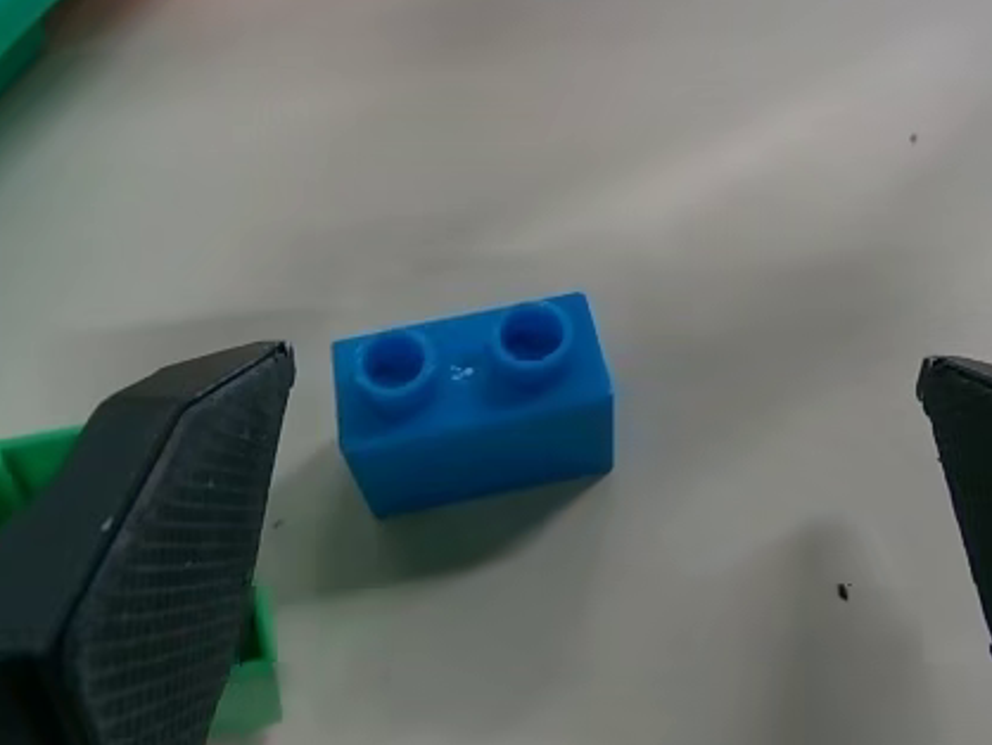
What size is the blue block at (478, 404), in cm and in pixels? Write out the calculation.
Actual size ≈ 3.0 cm
Opposite edges: (339, 432), (609, 378)
Size in pixels = √((609 − 339)² + (432 − 378)²) = 275 px
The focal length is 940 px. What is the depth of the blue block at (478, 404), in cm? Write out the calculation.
Depth = focal length × actual size / size in pixels = 940 × 3.0 / 275 = 10.3 cm
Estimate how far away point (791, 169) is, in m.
0.142
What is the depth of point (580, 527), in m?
0.113
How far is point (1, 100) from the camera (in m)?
0.171
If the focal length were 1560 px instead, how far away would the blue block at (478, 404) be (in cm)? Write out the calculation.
Depth = focal length × actual size / size in pixels = 1560 × 3.0 / 275 = 17.0 cm
